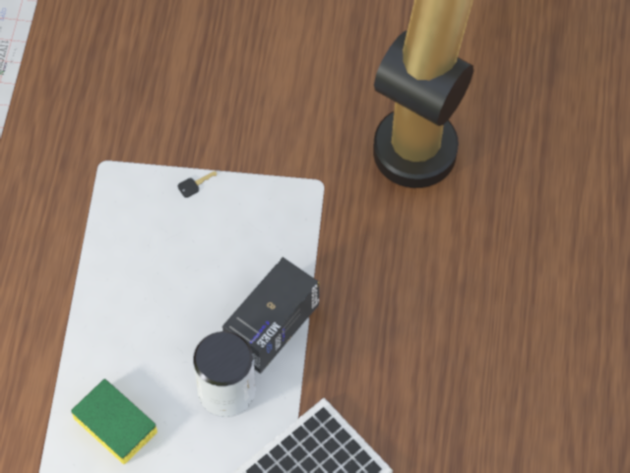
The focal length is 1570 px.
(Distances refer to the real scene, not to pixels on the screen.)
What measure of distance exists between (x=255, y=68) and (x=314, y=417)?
1.790 ft

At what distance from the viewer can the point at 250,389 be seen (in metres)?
1.979

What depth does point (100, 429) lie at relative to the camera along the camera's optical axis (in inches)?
77.78

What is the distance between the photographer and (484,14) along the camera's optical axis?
2309 millimetres

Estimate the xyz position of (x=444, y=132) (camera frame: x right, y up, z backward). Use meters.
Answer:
(0.179, 0.143, -2.173)

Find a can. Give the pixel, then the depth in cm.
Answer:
[224,373], 192.3 cm

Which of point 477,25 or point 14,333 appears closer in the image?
point 14,333

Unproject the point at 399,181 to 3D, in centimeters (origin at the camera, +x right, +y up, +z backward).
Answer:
(11.6, 7.5, -216.1)

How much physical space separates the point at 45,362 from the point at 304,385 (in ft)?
1.111

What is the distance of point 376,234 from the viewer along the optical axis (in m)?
2.139

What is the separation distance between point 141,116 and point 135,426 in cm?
47.6

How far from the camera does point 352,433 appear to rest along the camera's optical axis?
1990mm

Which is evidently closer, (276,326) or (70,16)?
(276,326)

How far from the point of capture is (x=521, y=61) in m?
2.271

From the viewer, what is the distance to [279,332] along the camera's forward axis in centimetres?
200.3

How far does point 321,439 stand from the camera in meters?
1.983

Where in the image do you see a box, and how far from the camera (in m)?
(275,310), 2.005 m

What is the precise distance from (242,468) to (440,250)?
0.408 m
